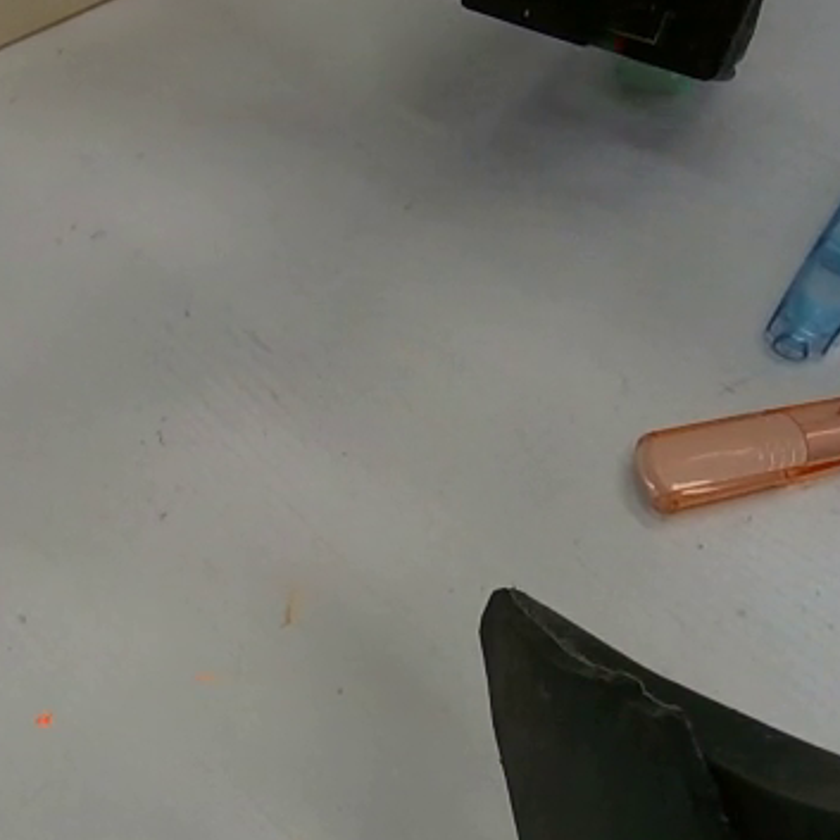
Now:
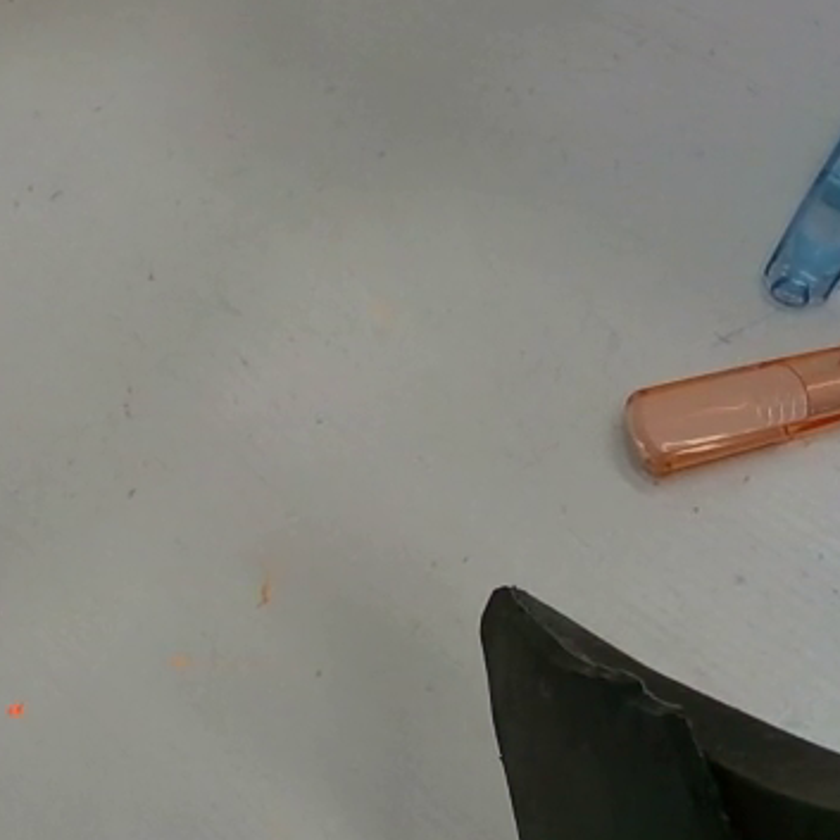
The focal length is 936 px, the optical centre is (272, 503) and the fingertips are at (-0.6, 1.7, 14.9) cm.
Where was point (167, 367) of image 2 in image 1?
[200, 399]
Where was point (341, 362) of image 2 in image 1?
[367, 400]
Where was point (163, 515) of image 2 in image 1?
[192, 537]
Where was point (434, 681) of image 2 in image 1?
[449, 702]
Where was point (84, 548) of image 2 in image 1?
[114, 567]
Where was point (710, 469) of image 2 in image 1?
[714, 509]
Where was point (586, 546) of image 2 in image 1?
[596, 577]
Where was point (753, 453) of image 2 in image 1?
[755, 495]
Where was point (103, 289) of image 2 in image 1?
[140, 323]
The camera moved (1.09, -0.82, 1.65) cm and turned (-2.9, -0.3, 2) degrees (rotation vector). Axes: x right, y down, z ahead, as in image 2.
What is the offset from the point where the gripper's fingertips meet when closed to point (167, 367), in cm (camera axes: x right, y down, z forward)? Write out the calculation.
In image 1: (200, 399)
Lens distortion: small
Corrected for the turn = (200, 399) rotated by (2.9, 0.3, -2) degrees = (200, 353)
Parallax in x = 200 - 167 = 33 px
Pixels from centre = 200 - 272 = -72 px
Depth = (focal length × move right - pixels from centre × move ahead) / parallax = (936 × 1.09 - (-72) × 1.65) / 33 = (1020.24 - (-118.8)) / 33 = 1139.04 / 33 = 34.5 cm
Right of the camera = (x - centre x) × depth / focal length = (167 - 272) × 34.5 / 936 = -3.9 cm
Down from the camera = (y - centre y) × depth / focal length = (367 - 503) × 34.5 / 936 = -5.0 cm
From the fingertips = (right, down, depth) - fingertips = (-3.9, -5.0, 34.5) - (-0.6, 1.7, 14.9) = (-3.3, -6.7, 19.6) cm
If I closed now, would that point be between the fingertips? no
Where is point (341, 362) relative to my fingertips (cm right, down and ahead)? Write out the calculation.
In image 1: (367, 400)
Lens distortion: small
Corrected for the turn = (367, 400) rotated by (2.9, 0.3, -2) degrees = (368, 348)
Parallax in x = 368 - 341 = 27 px
Pixels from centre = 368 - 272 = 96 px
Depth = (focal length × move right - pixels from centre × move ahead) / parallax = (936 × 1.09 - 96 × 1.65) / 27 = (1020.24 - 158.4) / 27 = 861.84 / 27 = 31.9 cm
Right of the camera = (x - centre x) × depth / focal length = (341 - 272) × 31.9 / 936 = 2.4 cm
Down from the camera = (y - centre y) × depth / focal length = (362 - 503) × 31.9 / 936 = -4.8 cm
From the fingertips = (right, down, depth) - fingertips = (2.4, -4.8, 31.9) - (-0.6, 1.7, 14.9) = (3.0, -6.5, 17.0) cm
If I closed now, would that point be between the fingertips? no
